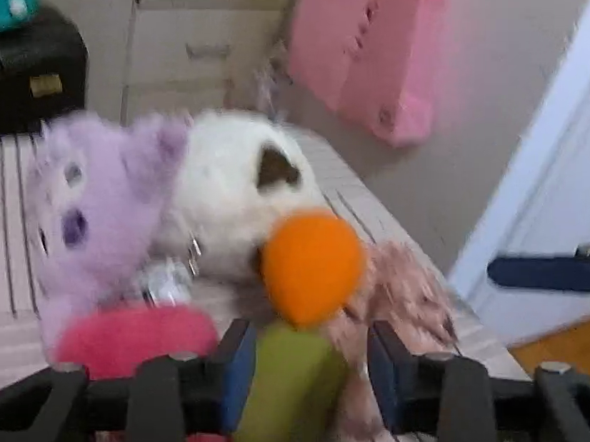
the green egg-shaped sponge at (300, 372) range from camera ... 17.6 cm.
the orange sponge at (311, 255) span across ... 3.7 cm.
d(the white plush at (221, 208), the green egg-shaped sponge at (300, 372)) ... 7.2 cm.
